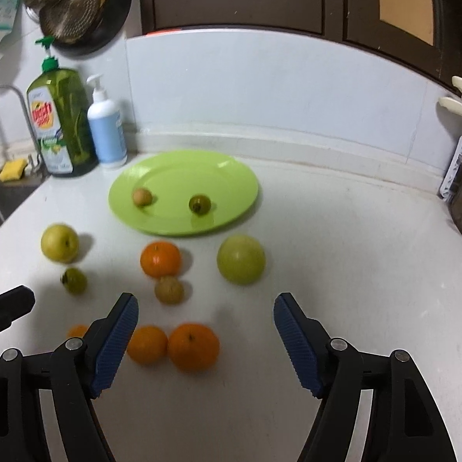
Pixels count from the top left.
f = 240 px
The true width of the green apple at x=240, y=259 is 4.7 cm.
